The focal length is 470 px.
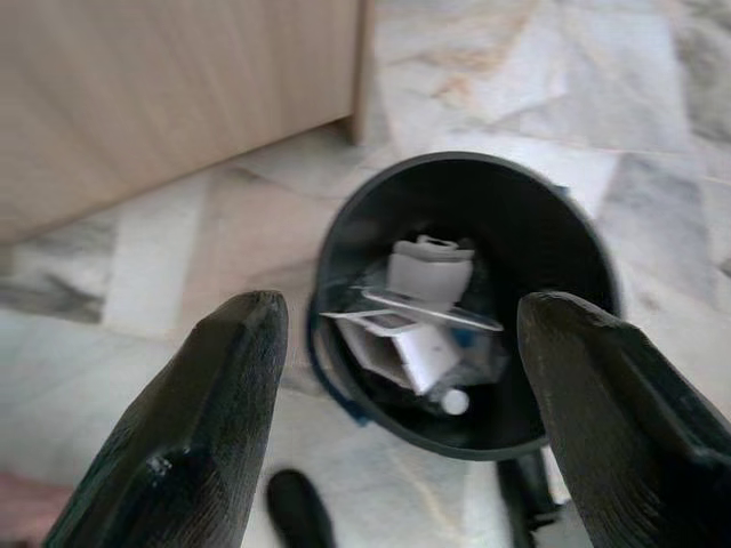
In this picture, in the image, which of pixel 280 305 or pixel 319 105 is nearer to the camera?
pixel 280 305

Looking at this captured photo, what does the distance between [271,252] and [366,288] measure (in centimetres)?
19.3

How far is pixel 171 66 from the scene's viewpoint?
47.4 cm

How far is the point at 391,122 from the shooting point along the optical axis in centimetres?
79.8

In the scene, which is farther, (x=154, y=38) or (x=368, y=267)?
(x=368, y=267)

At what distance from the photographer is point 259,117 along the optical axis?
2.046 ft

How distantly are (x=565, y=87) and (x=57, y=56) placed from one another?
0.789 m

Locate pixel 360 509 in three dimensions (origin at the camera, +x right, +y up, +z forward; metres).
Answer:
(-0.009, -0.316, 0.616)

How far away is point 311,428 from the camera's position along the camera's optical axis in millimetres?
638

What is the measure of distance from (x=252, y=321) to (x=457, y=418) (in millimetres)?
478

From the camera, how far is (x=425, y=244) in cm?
59.6

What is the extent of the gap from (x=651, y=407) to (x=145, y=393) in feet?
0.226

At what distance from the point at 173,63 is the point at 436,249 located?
0.361m

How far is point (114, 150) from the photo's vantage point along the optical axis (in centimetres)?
55.1

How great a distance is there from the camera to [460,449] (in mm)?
401

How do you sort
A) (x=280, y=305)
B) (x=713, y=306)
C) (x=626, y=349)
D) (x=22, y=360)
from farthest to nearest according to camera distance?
(x=713, y=306)
(x=22, y=360)
(x=280, y=305)
(x=626, y=349)

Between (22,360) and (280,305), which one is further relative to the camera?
(22,360)

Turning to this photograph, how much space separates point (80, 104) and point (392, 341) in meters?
0.391

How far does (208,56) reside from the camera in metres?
0.483

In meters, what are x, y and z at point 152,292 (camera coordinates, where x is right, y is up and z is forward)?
(-0.314, -0.030, 0.679)

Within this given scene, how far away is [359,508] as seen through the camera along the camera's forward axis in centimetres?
61.6

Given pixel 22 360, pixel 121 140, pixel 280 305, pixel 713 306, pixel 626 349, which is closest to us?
pixel 626 349

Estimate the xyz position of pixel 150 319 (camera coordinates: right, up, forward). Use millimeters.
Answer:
(-312, -68, 669)
